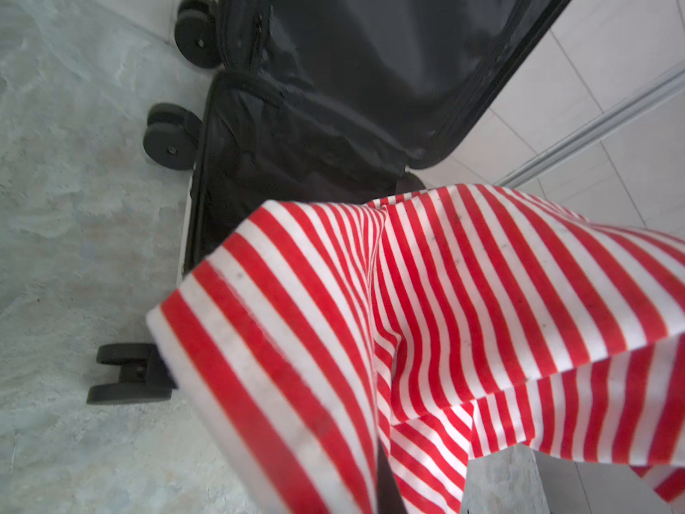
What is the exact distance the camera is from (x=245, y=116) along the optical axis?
355mm

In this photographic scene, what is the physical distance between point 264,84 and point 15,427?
367mm

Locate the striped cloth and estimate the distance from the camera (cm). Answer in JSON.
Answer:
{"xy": [480, 312], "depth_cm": 10.3}

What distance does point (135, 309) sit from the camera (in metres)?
0.28

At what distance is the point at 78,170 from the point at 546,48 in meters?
0.73

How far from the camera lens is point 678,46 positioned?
532 mm

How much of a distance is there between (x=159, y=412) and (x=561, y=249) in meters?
0.33

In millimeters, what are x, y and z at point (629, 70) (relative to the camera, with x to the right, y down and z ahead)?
(551, -333, 567)

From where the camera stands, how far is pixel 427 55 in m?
0.40

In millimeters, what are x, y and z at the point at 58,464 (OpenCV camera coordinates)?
(-220, 151, 216)

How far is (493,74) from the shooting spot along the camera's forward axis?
1.411 ft

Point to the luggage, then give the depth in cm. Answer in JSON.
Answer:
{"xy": [325, 147], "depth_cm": 42.0}

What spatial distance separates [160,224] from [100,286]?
3.35 inches

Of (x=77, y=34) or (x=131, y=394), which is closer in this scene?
(x=131, y=394)

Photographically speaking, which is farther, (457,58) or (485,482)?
(457,58)

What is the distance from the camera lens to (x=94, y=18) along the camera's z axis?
387 millimetres

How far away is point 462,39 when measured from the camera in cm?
39.4

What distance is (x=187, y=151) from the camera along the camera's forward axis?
34.5cm

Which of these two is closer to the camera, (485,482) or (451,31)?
(485,482)
